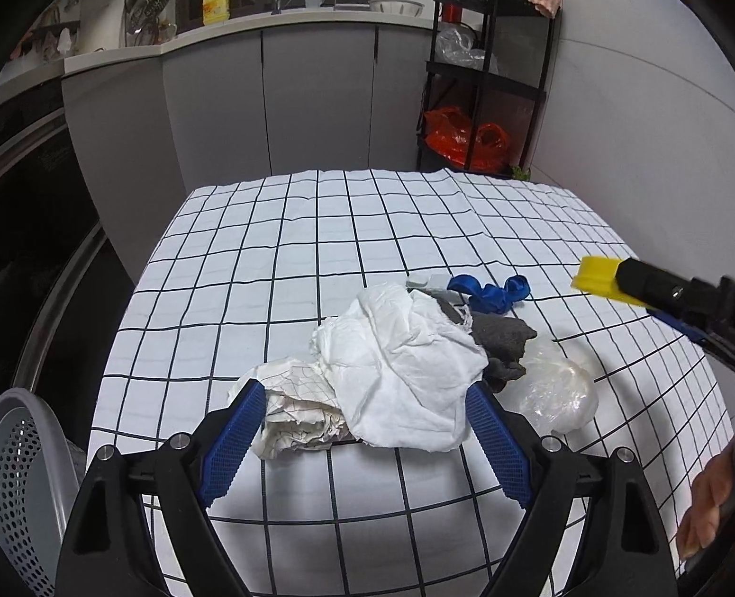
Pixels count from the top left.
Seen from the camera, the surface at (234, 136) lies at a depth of 806mm.
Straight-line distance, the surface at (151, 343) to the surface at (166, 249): 133mm.
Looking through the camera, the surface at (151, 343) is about 186mm away.
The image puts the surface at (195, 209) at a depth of 322mm.
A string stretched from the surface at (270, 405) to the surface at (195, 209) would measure 320mm.
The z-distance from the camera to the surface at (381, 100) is 806mm.
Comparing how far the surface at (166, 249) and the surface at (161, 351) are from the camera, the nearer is the surface at (161, 351).
